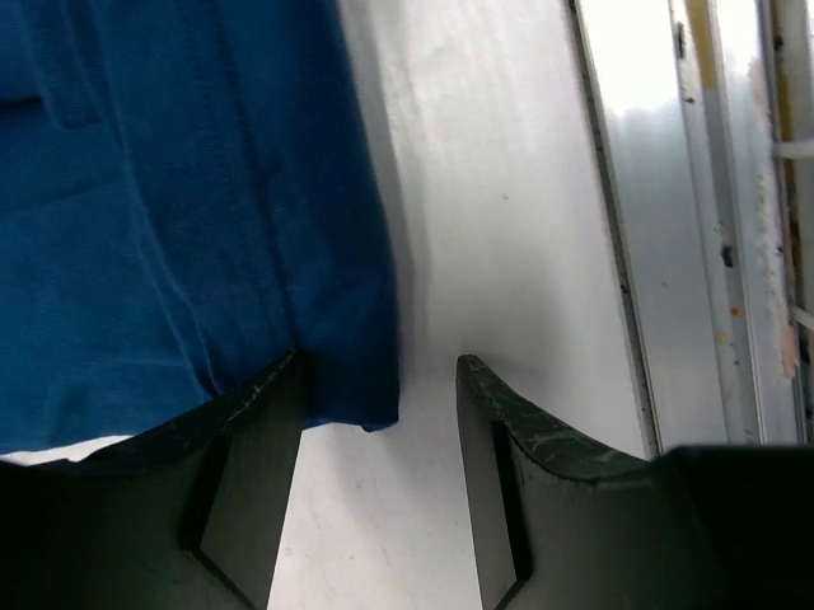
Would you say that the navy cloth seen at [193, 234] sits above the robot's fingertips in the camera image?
Yes.
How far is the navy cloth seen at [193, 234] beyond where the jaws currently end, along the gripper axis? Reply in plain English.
Projected onto the approach axis, the distance from the fingertips to the navy cloth seen at [193, 234] comes to 0.015 metres.
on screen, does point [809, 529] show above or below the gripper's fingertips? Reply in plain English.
Point [809, 529] appears below the gripper's fingertips in the picture.
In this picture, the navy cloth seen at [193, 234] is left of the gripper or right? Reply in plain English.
Compared with the jaws, the navy cloth seen at [193, 234] is off to the left.
